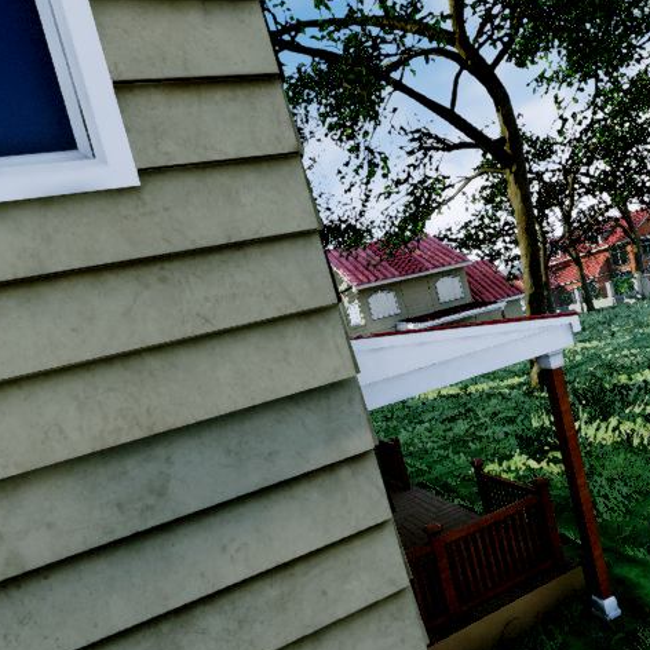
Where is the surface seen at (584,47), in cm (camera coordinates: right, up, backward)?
(904, 953, -1615)

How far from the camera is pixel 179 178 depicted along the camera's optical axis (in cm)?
139

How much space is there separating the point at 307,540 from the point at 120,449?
63cm

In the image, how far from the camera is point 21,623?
1.11 metres

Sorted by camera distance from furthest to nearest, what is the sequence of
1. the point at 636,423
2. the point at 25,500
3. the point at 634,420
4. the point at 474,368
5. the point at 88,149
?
the point at 634,420 → the point at 636,423 → the point at 474,368 → the point at 88,149 → the point at 25,500

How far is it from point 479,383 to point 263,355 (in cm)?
1912

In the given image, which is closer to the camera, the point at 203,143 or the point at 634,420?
the point at 203,143

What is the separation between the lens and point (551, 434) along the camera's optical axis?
1002 centimetres

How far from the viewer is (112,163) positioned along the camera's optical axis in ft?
4.33

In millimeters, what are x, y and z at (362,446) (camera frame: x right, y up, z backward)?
(128, -414, -1441)

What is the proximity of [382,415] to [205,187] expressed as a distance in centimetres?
1699

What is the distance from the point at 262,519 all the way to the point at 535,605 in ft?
15.2

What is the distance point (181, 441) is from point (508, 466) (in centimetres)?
923

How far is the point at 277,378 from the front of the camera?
1.39 metres

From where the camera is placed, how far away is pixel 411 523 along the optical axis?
666cm

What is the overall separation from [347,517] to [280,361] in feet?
1.84

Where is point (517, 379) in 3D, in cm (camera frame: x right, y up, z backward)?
(785, -228, -1760)

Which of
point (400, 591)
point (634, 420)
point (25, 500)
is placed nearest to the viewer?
point (25, 500)

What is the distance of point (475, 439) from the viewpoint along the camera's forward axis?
1118 centimetres

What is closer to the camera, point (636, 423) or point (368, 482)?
point (368, 482)

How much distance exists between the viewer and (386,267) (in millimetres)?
28983

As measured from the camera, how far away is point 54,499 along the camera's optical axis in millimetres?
1176

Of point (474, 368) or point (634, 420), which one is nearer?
point (474, 368)
